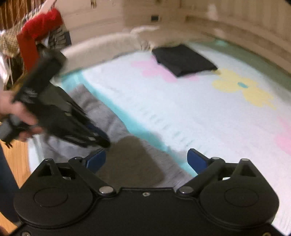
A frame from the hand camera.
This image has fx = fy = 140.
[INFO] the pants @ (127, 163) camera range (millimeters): 238
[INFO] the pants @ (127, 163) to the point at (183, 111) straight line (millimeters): 213
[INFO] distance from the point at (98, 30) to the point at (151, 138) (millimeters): 847
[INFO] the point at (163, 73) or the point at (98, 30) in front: point at (163, 73)
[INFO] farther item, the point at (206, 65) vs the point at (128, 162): point at (206, 65)
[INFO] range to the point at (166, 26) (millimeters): 941
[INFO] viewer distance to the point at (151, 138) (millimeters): 307
